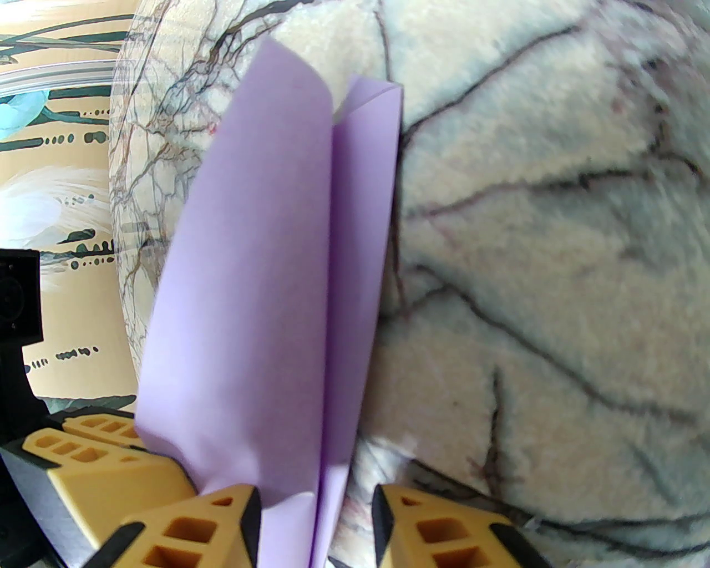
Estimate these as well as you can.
Prompt: Depth reading at the spot at (379, 80)? Roughly is fine.
Response: Looks like 74 millimeters.

Prompt: whether the spot at (414, 426) is farther from the viewer than the spot at (463, 190)
Yes or no?
Response: yes

Prompt: I want to know how far the spot at (450, 374) is from the camera. Roughly is fine.
Response: Roughly 74 millimeters from the viewpoint.

Prompt: Find the distance between the spot at (186, 326) and the camera. Roughly is fine.
Response: 71 millimeters or so.

